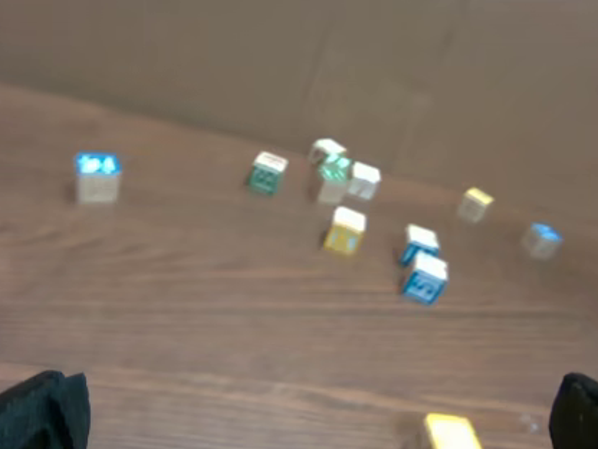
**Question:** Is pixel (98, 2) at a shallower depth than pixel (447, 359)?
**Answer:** no

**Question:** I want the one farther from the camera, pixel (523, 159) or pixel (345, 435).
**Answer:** pixel (523, 159)

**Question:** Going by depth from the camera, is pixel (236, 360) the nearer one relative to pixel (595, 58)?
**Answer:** yes

